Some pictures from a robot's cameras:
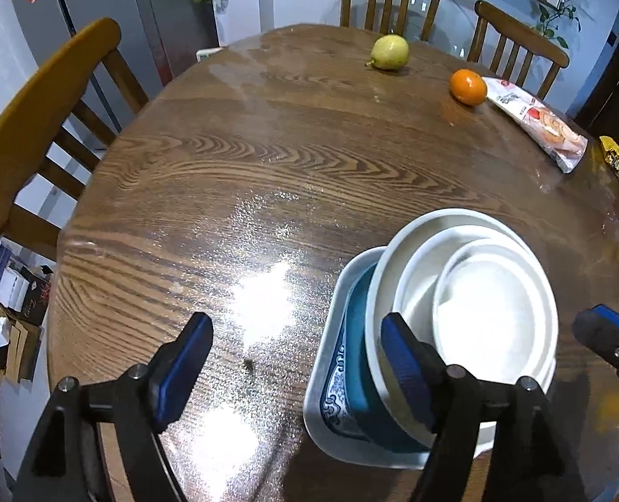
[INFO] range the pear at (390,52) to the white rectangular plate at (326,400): 422 millimetres
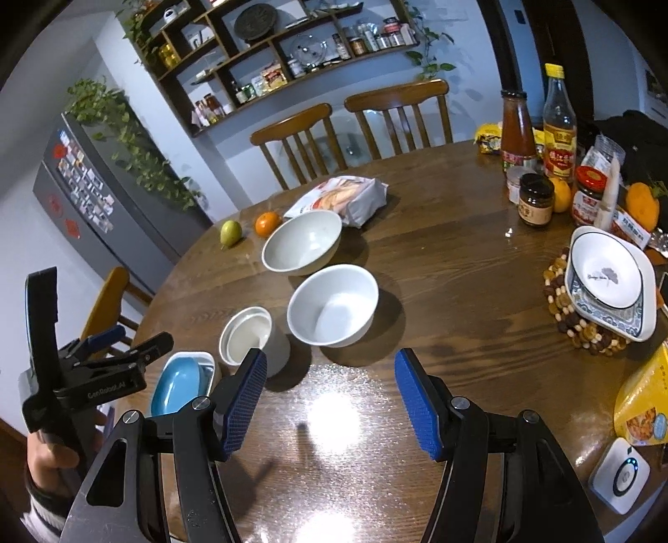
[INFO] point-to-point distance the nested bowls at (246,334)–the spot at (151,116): 1509 millimetres
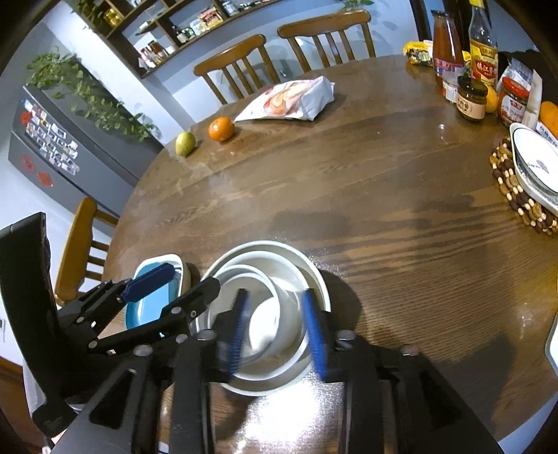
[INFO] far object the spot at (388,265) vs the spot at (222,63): the spot at (222,63)
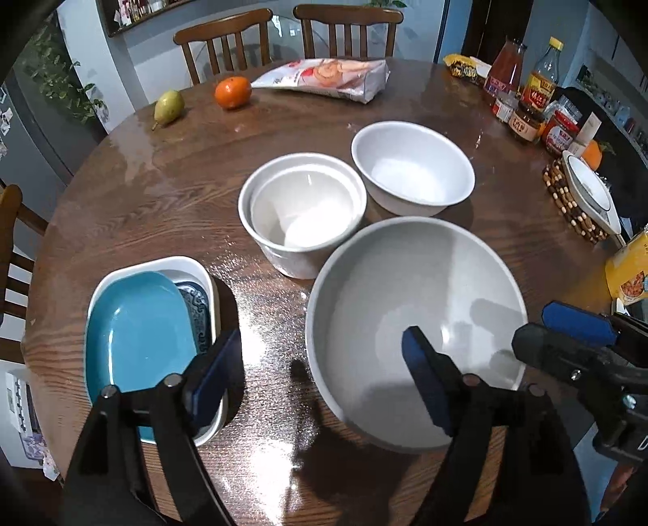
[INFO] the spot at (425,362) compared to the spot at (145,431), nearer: the spot at (425,362)
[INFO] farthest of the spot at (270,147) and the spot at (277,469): the spot at (270,147)
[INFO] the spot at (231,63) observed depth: 788 millimetres
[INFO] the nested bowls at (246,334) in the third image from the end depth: 345 millimetres
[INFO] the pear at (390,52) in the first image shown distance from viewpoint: 303 millimetres
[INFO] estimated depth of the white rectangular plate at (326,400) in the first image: 159 millimetres
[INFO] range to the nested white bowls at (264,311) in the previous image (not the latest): 212 millimetres
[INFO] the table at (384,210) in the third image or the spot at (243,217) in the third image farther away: the spot at (243,217) in the third image
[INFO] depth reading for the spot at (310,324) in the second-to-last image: 98 millimetres
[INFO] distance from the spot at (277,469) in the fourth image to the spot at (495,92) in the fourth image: 662 millimetres
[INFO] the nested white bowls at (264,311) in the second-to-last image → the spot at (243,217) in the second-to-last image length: 150 millimetres
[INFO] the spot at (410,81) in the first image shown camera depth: 333 millimetres
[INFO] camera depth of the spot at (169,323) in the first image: 180 millimetres
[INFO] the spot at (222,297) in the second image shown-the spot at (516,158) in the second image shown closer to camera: the spot at (516,158) in the second image shown
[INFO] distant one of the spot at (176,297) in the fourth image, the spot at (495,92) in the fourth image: the spot at (495,92) in the fourth image
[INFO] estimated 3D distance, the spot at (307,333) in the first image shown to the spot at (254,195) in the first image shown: 124 millimetres
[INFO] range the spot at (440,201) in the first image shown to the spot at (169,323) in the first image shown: 259 millimetres
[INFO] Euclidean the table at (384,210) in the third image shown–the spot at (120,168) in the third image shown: 1403 millimetres
